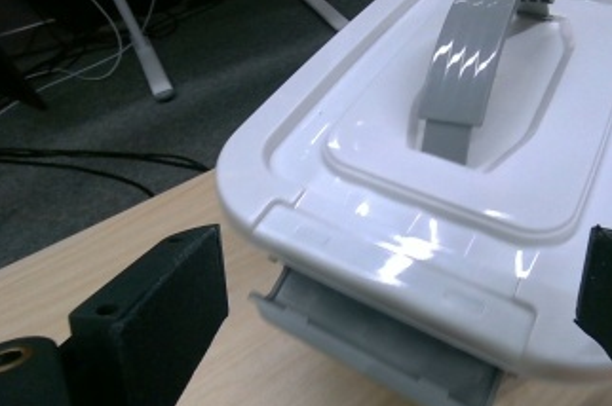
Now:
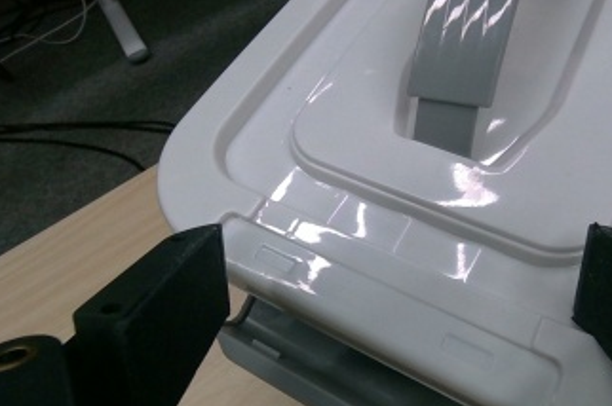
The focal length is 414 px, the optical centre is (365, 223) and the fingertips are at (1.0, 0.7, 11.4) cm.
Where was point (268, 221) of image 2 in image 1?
[307, 207]
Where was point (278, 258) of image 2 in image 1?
[314, 235]
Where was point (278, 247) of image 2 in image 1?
[314, 227]
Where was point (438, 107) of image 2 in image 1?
[441, 127]
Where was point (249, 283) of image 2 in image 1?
[289, 254]
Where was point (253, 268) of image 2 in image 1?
[293, 242]
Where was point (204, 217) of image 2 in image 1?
[254, 204]
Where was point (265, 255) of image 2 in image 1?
[303, 232]
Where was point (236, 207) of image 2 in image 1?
[281, 196]
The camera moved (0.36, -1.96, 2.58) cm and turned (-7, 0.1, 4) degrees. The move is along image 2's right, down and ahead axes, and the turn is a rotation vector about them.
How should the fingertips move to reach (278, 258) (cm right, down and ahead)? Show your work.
In image 1: (314, 235)
Lens distortion: small
Corrected for the turn = (314, 235) rotated by (7, -0.1, -4) degrees = (312, 188)
Parallax in y = 188 − 258 = -70 px
Pixels from centre = 188 − 223 = -35 px
Depth = (focal length × move down − pixels from centre × move ahead) ÷ parallax = (414 × (-1.96) − (-35) × 2.58) ÷ (-70) = (-811.44 − (-90.3)) ÷ (-70) = -721.14 ÷ (-70) = 10.3 cm
Right of the camera = (x − centre x) × depth ÷ focal length = (278 − 365) × 10.3 ÷ 414 = -2.2 cm
Down from the camera = (y − centre y) × depth ÷ focal length = (258 − 223) × 10.3 ÷ 414 = 0.9 cm
From the fingertips = (right, down, depth) − fingertips = (-2.2, 0.9, 10.3) − (1.0, 0.7, 11.4) = (-3.2, 0.2, -1.1) cm
Is that point where the fingertips would close? maybe
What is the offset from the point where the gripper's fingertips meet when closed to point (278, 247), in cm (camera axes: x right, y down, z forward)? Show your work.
In image 1: (314, 227)
Lens distortion: small
Corrected for the turn = (314, 227) rotated by (7, -0.1, -4) degrees = (312, 180)
Parallax in y = 180 − 247 = -67 px
Pixels from centre = 180 − 223 = -43 px
Depth = (focal length × move down − pixels from centre × move ahead) ÷ parallax = (414 × (-1.96) − (-43) × 2.58) ÷ (-67) = (-811.44 − (-110.94)) ÷ (-67) = -700.5 ÷ (-67) = 10.5 cm
Right of the camera = (x − centre x) × depth ÷ focal length = (278 − 365) × 10.5 ÷ 414 = -2.2 cm
Down from the camera = (y − centre y) × depth ÷ focal length = (247 − 223) × 10.5 ÷ 414 = 0.6 cm
From the fingertips = (right, down, depth) − fingertips = (-2.2, 0.6, 10.5) − (1.0, 0.7, 11.4) = (-3.2, -0.1, -0.9) cm
Is that point where the fingertips would close? maybe
